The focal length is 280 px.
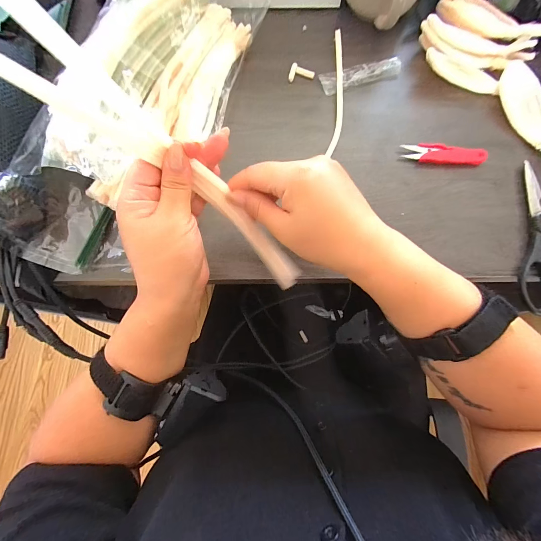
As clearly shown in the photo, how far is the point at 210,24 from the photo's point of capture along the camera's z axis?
1.153ft

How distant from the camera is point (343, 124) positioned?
0.37m

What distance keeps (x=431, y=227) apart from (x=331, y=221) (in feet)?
0.68

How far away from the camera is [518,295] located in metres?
0.31

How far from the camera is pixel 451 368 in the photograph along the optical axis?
21.9 centimetres

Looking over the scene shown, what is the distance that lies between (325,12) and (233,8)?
0.16m

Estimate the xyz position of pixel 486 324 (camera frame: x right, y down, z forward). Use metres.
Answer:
(0.157, 0.039, 0.202)

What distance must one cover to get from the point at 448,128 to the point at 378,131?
0.322ft

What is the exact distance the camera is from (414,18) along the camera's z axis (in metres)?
0.43

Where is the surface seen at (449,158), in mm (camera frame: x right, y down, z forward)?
(227, -142, 353)

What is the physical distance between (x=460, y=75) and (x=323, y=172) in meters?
0.34

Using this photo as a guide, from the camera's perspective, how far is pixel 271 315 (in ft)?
1.79

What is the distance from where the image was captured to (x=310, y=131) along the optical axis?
37.1 cm

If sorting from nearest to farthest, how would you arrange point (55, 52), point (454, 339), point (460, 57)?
1. point (55, 52)
2. point (454, 339)
3. point (460, 57)

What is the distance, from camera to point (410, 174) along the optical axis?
35.6 cm

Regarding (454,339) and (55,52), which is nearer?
(55,52)

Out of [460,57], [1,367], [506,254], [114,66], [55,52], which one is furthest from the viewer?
[1,367]

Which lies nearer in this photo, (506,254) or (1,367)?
(506,254)

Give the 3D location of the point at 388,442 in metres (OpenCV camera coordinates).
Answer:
(0.111, 0.162, 0.262)

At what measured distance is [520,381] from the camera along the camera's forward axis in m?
0.20

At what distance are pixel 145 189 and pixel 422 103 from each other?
39.2 centimetres

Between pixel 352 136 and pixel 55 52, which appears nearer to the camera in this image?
pixel 55 52

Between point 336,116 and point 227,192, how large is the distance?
0.753ft
